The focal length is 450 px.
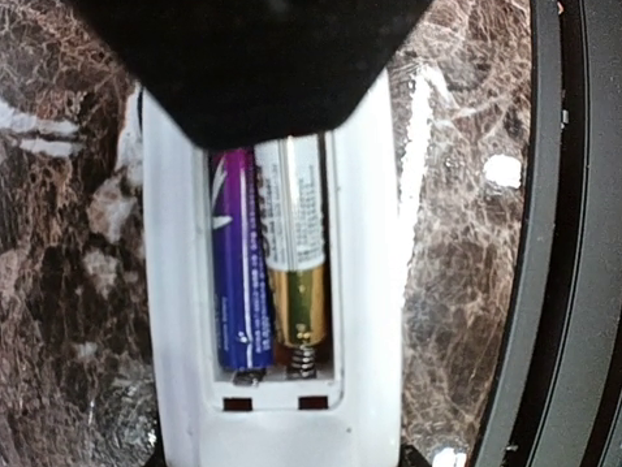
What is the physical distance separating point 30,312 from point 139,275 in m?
0.031

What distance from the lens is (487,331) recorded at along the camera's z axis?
101 millimetres

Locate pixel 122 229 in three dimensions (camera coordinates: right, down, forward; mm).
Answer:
(-42, -1, 94)

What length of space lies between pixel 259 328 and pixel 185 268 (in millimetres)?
17

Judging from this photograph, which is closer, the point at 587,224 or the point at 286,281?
the point at 286,281

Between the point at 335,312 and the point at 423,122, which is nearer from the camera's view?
the point at 335,312

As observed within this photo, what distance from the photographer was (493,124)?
102 millimetres

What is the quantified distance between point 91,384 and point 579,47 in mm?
158

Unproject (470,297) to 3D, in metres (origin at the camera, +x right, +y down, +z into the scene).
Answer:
(0.038, 0.015, 0.101)

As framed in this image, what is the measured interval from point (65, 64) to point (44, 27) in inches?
0.56

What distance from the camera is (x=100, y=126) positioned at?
9.4 cm

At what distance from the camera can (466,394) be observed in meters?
0.100

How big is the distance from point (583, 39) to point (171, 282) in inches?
5.03

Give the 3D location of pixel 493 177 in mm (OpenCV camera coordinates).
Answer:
(44, -13, 102)

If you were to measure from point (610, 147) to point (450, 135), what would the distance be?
0.052m

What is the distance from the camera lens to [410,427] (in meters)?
0.099

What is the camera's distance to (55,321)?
3.61 inches

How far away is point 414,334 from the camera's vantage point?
0.099 m

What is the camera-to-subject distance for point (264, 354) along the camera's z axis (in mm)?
77

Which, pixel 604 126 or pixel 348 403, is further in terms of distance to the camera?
pixel 604 126

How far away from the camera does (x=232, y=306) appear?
0.251 ft
